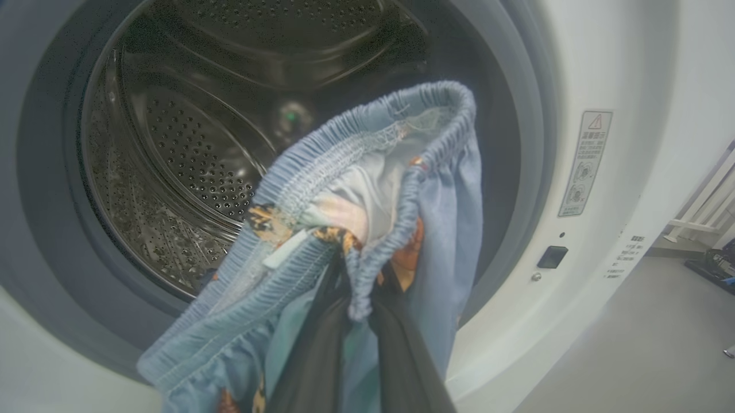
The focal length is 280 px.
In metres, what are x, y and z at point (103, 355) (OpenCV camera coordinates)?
(-0.160, 0.096, 0.165)

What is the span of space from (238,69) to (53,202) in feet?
1.014

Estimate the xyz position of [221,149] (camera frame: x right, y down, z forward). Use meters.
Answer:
(-0.231, -0.083, 0.457)

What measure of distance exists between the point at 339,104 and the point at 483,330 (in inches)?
14.03

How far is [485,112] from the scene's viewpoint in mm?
185

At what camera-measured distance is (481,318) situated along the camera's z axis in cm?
25.6

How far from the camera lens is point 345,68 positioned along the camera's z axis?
0.409m

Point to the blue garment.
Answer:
(437, 190)

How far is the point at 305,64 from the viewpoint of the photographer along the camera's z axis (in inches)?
15.63

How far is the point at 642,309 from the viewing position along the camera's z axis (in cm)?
100.1

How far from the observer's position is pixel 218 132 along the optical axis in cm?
44.2

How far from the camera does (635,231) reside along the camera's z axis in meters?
0.216

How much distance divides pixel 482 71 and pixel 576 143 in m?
0.086

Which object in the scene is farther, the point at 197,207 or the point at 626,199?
the point at 197,207

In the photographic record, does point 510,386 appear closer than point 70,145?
No

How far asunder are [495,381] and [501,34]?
12.38 inches

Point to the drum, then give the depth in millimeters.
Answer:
(189, 148), 446 millimeters

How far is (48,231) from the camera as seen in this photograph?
0.136 m

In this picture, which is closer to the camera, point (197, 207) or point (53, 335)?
point (53, 335)
